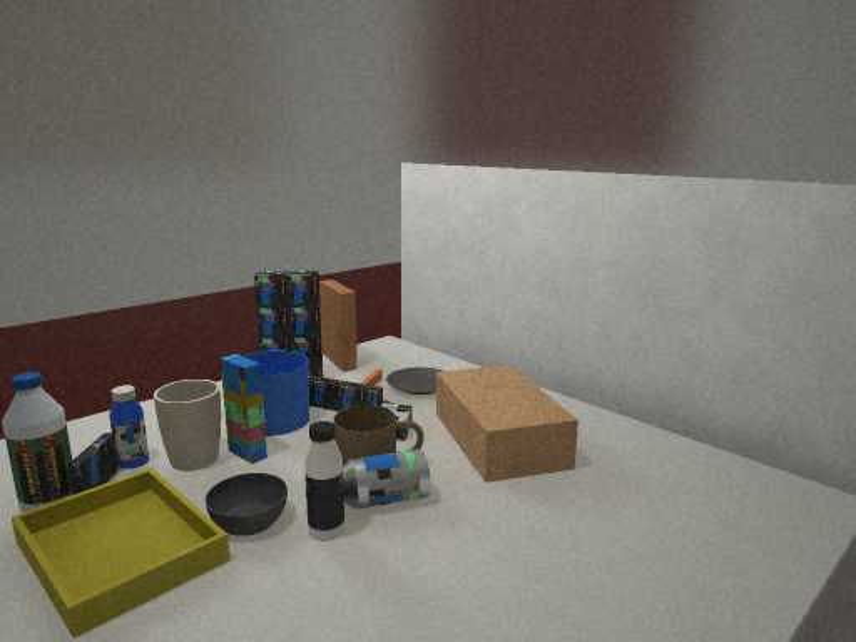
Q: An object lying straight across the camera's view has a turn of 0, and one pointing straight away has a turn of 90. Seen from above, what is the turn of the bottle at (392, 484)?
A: about 18°
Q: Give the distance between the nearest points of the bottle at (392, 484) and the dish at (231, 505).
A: about 4.2 cm
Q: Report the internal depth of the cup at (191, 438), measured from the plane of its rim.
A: about 10.4 cm
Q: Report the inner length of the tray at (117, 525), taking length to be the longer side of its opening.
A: about 19.4 cm
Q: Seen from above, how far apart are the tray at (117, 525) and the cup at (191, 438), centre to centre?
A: about 21.7 cm
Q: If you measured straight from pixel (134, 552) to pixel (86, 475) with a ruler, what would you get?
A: about 16.5 cm
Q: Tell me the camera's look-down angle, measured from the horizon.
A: about 16°
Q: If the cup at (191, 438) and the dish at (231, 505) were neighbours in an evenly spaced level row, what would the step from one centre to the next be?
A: about 19.8 cm
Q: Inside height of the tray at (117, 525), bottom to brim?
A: about 2.8 cm
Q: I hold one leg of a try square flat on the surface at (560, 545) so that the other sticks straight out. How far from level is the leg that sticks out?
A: about 90°
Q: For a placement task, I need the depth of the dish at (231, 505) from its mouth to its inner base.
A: about 3.6 cm
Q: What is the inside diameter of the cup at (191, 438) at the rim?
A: about 8.2 cm
